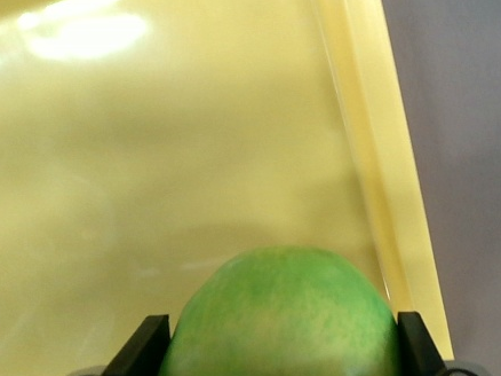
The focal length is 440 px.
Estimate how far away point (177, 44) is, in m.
0.189
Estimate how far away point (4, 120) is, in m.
0.203
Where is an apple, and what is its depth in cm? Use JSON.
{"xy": [283, 351], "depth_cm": 11.6}
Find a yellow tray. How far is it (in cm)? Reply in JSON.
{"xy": [174, 100], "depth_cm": 19.7}
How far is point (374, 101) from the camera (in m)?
0.166
